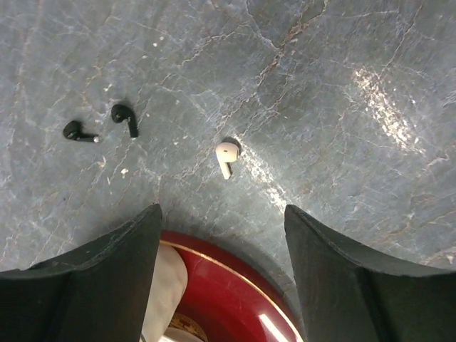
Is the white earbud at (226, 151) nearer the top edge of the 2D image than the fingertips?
Yes.
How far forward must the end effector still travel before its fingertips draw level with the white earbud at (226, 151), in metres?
0.068 m in the pointing direction.
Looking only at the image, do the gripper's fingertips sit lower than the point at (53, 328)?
No.
